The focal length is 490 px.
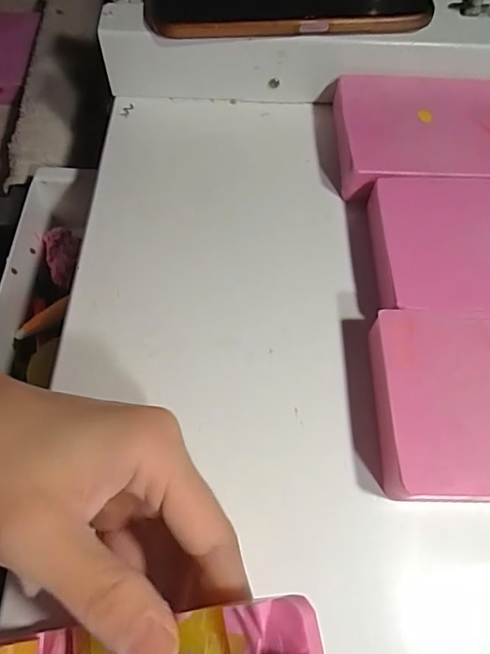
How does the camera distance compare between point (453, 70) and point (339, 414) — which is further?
point (453, 70)

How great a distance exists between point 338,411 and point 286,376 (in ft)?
0.094

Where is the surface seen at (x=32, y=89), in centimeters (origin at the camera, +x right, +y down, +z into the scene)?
(-17.7, -19.9, 39.9)

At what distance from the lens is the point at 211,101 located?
0.312m

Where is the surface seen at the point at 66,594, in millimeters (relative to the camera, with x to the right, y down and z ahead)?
(-49, 73, 138)

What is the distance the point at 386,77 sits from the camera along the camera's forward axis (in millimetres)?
288

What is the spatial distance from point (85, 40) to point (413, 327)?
1.349 feet

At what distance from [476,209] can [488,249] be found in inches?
0.96

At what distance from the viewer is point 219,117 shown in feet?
1.017

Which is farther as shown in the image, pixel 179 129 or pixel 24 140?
pixel 24 140

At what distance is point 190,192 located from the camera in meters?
0.285

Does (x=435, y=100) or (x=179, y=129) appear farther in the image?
(x=179, y=129)

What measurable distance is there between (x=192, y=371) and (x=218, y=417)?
2.5 centimetres

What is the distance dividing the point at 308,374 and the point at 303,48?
0.190 m

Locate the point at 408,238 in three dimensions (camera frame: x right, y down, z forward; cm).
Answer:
(8.1, -4.4, 23.9)

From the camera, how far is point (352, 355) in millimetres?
244

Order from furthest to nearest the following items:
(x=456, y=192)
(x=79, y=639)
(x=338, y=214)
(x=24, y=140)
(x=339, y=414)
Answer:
(x=24, y=140) > (x=338, y=214) > (x=456, y=192) > (x=339, y=414) > (x=79, y=639)

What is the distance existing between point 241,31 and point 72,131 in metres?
0.198

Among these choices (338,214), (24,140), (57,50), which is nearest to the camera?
(338,214)

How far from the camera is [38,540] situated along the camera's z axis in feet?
0.455

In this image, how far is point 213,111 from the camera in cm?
31.2

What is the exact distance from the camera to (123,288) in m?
0.252

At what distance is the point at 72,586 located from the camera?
5.45 inches
